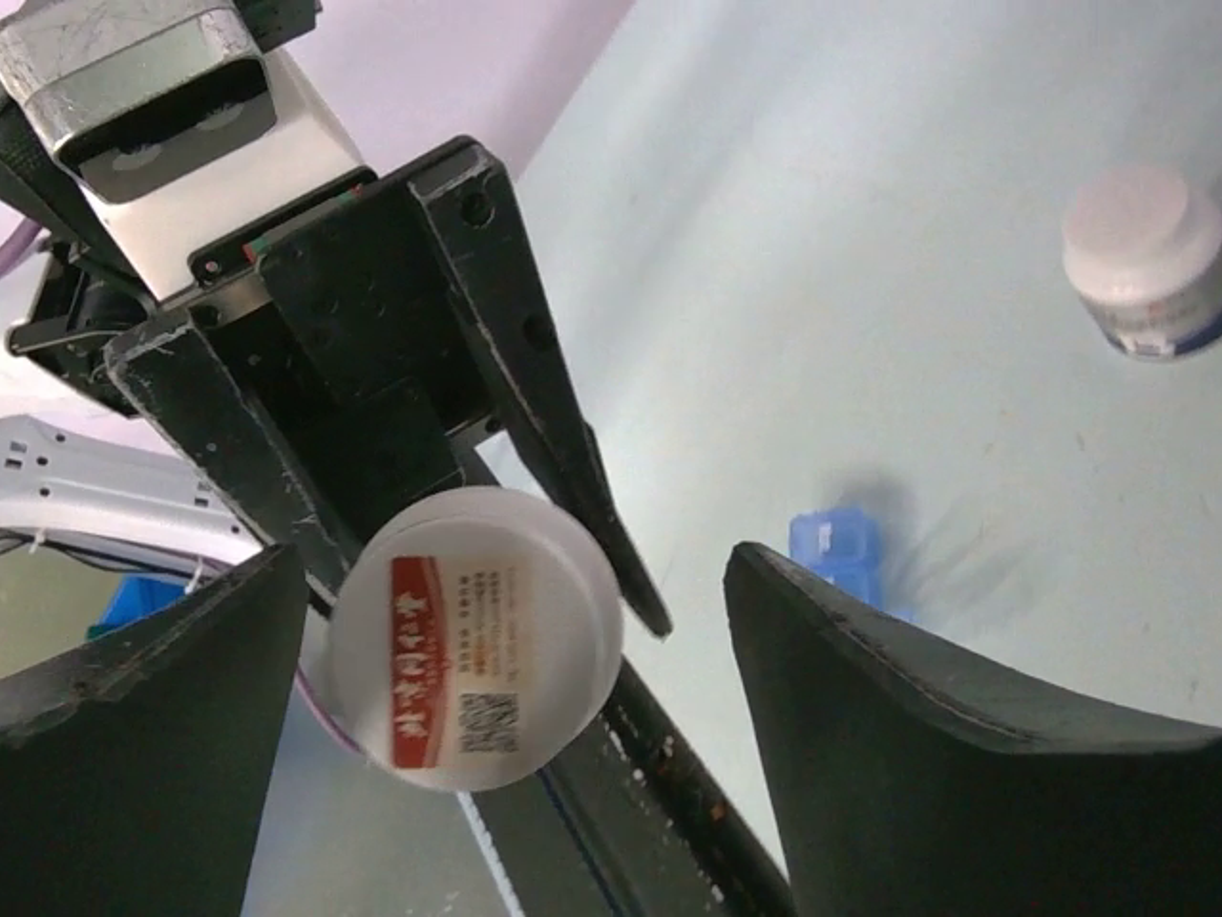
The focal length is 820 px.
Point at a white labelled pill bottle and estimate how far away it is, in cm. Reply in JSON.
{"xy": [474, 640], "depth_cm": 11.9}
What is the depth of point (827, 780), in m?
0.100
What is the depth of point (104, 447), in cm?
49.2
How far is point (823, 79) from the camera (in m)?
0.542
